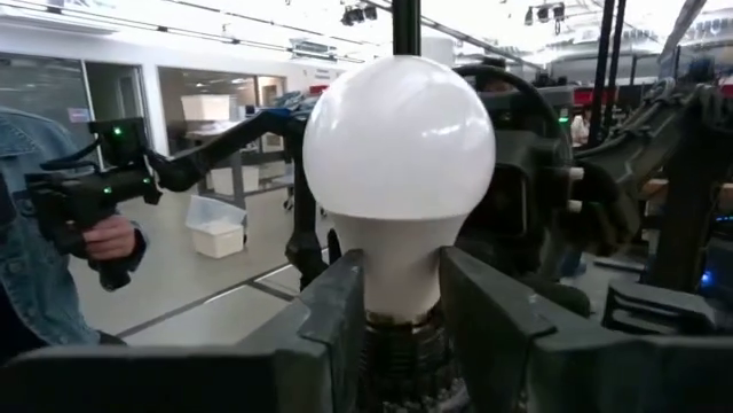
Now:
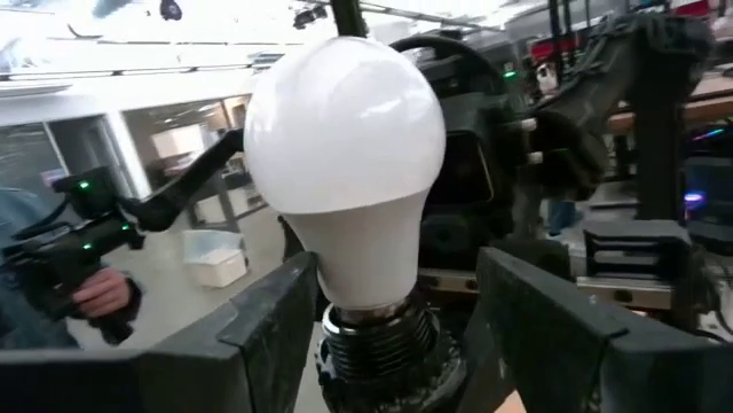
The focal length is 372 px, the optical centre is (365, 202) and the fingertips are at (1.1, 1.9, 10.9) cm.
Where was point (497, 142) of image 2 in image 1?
[540, 183]
